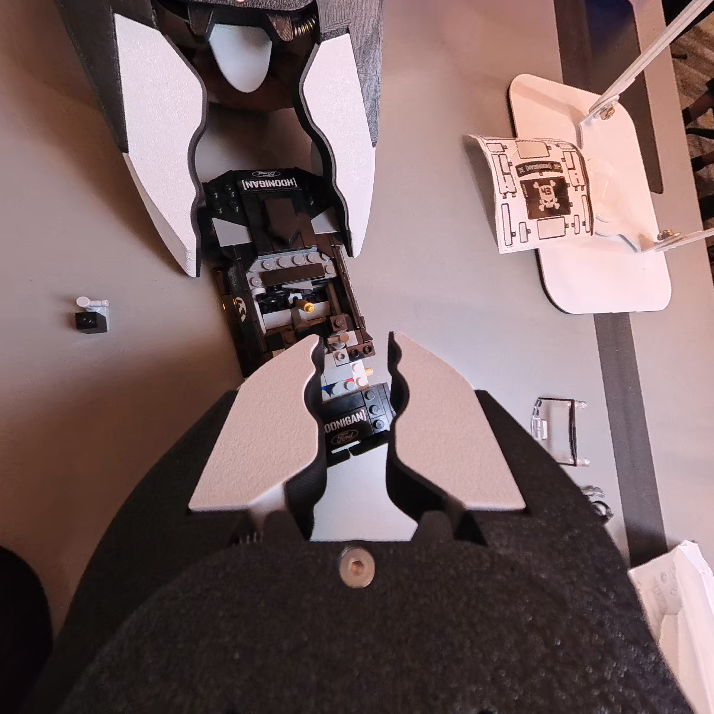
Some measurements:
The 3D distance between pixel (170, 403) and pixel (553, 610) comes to 6.6 inches.
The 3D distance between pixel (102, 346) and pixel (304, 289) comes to 4.1 inches.
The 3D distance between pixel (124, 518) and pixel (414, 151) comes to 10.6 inches.
